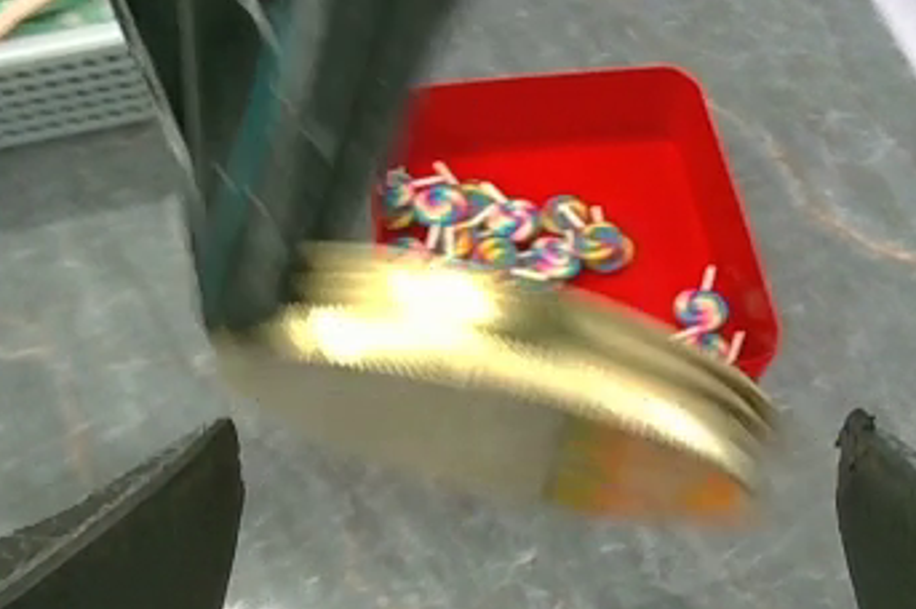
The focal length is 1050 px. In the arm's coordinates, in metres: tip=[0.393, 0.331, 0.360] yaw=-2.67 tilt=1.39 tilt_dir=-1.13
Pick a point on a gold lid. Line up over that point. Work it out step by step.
Gold lid: pixel (447, 372)
Spot straight below the gripper: (540, 460)
Offset right in the picture ≈ -0.015 m
Offset up in the picture ≈ -0.001 m
Picture right, in the arm's axes = (cos(yaw), sin(yaw)) = (cos(-2.67), sin(-2.67)) = (-0.891, -0.454)
Picture up, in the arm's axes = (-sin(yaw), cos(yaw)) = (0.454, -0.891)
Move = offset right × picture right + offset up × picture up = -0.015 × (-0.891, -0.454) + (-0.001) × (0.454, -0.891) = (0.013, 0.008) m
Goal = tip + move = (0.393, 0.331) + (0.013, 0.008) = (0.406, 0.339) m
Length of the move = √(0.013² + 0.008²) = 0.015 m
Lined up already (within 0.02 m)? 0.015 < 0.02, so yes
